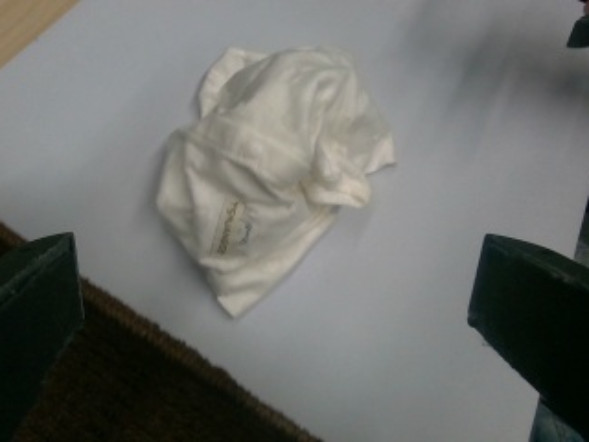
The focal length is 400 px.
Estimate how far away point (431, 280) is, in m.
0.318
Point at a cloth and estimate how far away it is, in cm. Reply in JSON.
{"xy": [273, 166], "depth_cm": 24.8}
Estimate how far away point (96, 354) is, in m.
0.258
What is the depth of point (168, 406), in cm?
25.1
